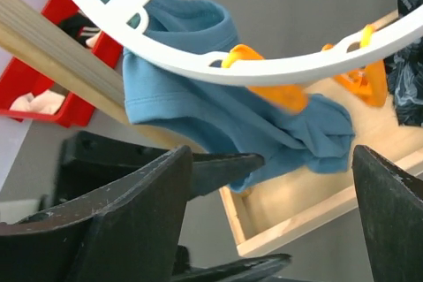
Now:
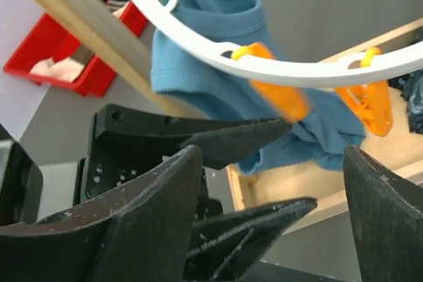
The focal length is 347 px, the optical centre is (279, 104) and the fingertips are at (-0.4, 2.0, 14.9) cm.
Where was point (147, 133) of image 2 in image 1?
[118, 163]
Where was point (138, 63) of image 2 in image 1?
[114, 94]
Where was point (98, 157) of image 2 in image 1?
[65, 187]
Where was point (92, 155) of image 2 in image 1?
[59, 184]
